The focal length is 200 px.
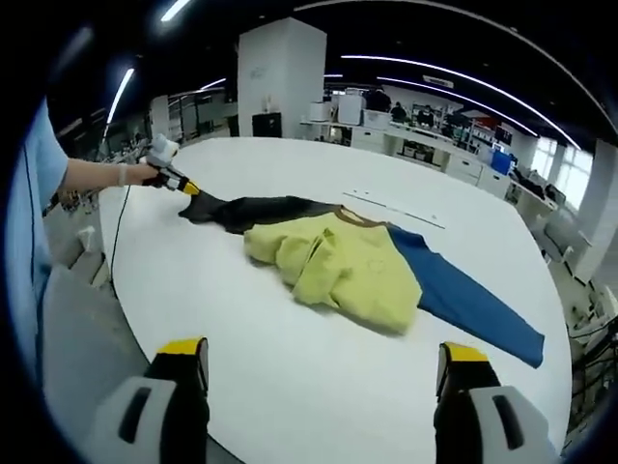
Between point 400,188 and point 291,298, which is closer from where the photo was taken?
point 291,298

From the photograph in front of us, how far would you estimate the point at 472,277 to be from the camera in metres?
0.316

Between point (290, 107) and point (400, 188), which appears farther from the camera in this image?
point (290, 107)

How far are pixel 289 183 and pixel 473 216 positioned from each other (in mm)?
606

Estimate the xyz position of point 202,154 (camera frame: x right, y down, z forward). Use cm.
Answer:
(-71.7, -57.3, 99.4)

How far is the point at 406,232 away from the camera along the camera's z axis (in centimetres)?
38.1

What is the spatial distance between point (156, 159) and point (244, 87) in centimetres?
298.2

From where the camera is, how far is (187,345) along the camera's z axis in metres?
0.081

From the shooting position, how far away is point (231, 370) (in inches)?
7.46

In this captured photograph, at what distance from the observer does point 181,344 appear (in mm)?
80

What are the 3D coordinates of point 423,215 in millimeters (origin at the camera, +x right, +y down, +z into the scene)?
(273, -88, 487)

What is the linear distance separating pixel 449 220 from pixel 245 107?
10.366 feet

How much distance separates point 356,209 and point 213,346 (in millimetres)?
413

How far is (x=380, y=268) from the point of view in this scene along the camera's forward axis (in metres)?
0.329

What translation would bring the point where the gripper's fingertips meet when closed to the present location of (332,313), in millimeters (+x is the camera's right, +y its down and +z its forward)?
(6, 32, 135)

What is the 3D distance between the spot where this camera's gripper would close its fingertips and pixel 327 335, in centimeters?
12.2

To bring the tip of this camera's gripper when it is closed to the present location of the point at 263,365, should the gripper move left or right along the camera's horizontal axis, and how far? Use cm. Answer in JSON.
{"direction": "left", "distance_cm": 7.7}

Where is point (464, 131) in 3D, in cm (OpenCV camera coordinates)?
(391.5, -314.8, 379.9)

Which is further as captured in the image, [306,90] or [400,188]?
[306,90]

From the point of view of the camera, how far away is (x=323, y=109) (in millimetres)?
2143

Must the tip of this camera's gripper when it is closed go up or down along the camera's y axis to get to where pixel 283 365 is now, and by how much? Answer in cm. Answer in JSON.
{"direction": "down", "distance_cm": 7.9}

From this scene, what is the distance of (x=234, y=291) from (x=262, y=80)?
10.061 ft

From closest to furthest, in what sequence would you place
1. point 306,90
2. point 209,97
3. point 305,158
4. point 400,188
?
point 400,188 → point 305,158 → point 306,90 → point 209,97

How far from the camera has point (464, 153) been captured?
77.03 inches

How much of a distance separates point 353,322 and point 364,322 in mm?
15

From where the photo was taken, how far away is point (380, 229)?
38.7 cm

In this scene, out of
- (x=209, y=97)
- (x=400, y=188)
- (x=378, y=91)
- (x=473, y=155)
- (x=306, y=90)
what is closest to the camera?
(x=400, y=188)
